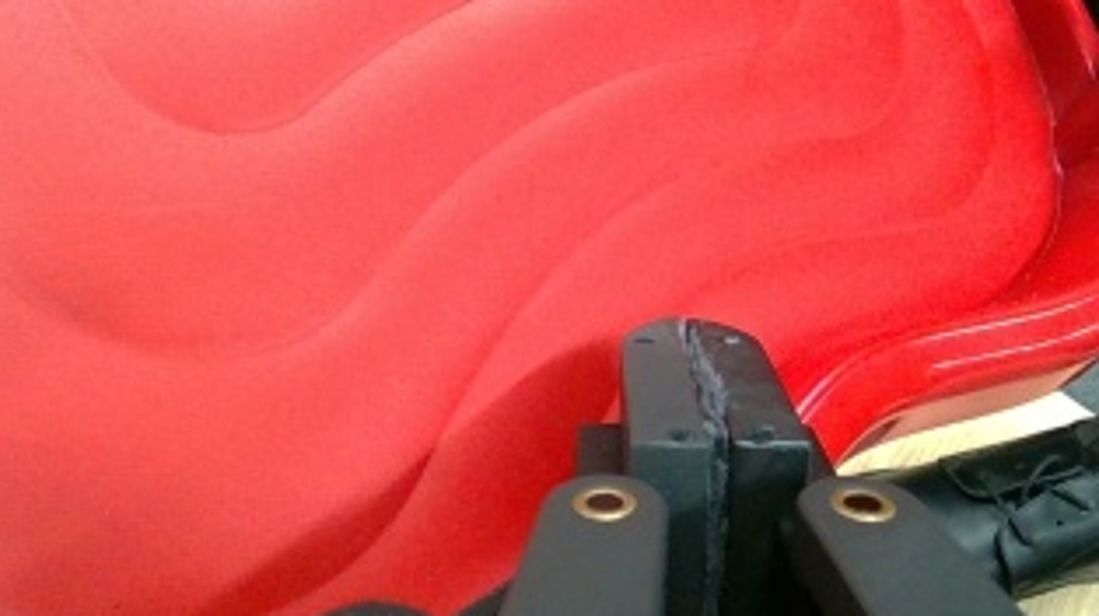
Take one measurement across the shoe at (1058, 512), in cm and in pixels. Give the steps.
Actual size ~ 7.9 cm
Edge pixels: (1040, 435), (1076, 581)
Size in the image = sqrt((1076 - 1040)**2 + (581 - 435)**2) = 150 px
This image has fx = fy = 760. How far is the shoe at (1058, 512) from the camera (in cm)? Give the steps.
Distance = focal length * actual size / size in the image = 760 * 7.9 / 150 = 40.0 cm
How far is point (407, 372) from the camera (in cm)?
9.5
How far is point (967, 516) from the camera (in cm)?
40.1
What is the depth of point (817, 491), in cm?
7.3
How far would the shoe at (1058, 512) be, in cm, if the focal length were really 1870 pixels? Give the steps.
Distance = focal length * actual size / size in the image = 1870 * 7.9 / 150 = 98.5 cm
